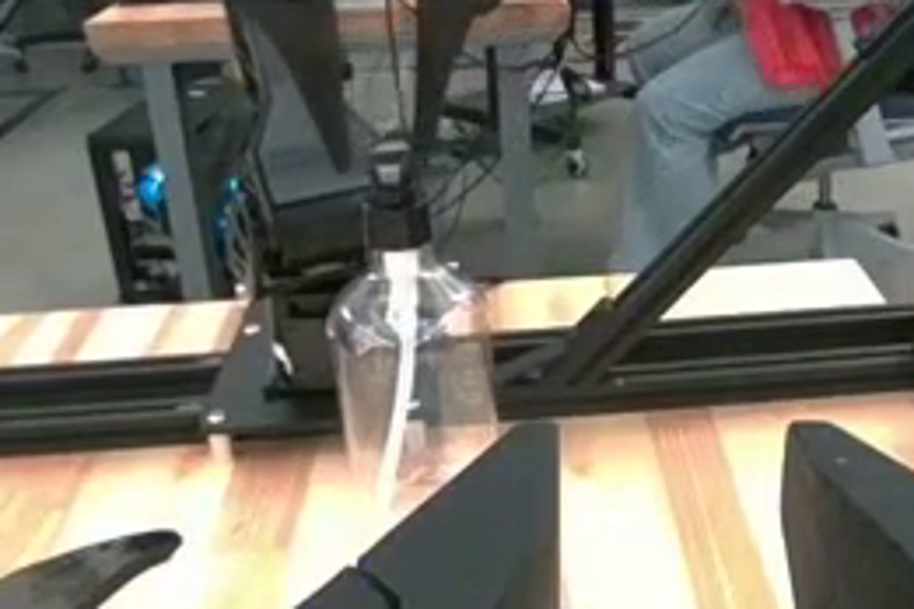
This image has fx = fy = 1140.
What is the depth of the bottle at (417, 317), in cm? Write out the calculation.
Physical size ~ 7.1 cm
Opposite edges: (332, 330), (484, 308)
Size in pixels = sqrt((484 - 332)**2 + (330 - 308)**2) = 154 px
Distance = focal length * physical size / size in pixels = 1140 * 7.1 / 154 = 52.6 cm
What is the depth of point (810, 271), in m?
0.789
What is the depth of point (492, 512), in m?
0.083
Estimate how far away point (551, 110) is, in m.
3.515
